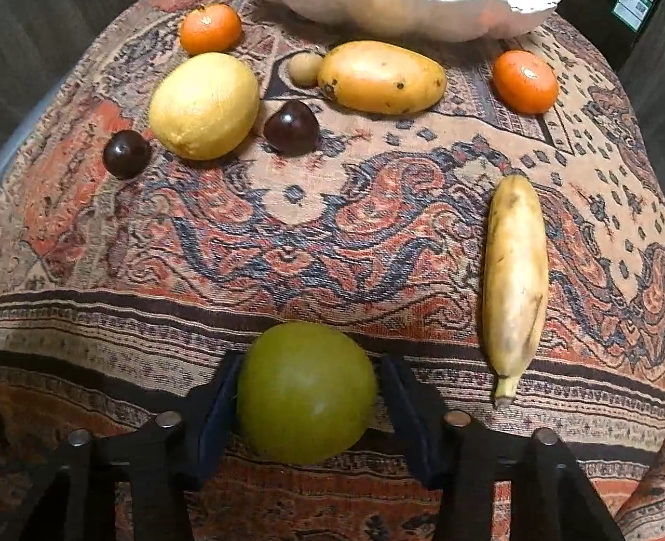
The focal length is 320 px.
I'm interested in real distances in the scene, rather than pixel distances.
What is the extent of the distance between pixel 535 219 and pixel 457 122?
8.0 centimetres

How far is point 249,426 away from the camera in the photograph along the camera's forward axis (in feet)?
0.30

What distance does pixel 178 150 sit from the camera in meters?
0.14

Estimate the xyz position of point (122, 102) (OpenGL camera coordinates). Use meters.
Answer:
(-0.156, 0.128, -0.180)

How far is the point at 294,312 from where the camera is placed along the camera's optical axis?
0.13 meters

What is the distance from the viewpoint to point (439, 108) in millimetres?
170

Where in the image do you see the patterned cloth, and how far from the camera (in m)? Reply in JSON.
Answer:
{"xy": [359, 237], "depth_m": 0.142}

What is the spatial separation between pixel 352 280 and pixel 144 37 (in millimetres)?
307

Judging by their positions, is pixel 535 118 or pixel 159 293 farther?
pixel 535 118

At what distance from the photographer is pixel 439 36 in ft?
0.54

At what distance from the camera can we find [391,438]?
0.12 m

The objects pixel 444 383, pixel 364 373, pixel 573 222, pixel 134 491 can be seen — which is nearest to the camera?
pixel 134 491

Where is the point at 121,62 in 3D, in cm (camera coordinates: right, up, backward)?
(-18.8, 19.2, -19.8)

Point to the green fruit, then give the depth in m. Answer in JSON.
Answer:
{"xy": [306, 392], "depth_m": 0.086}

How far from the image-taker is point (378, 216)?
14.6cm

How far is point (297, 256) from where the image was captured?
140 millimetres

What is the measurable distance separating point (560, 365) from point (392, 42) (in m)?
0.23

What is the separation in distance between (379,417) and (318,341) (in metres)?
0.05

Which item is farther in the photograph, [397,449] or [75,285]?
[75,285]
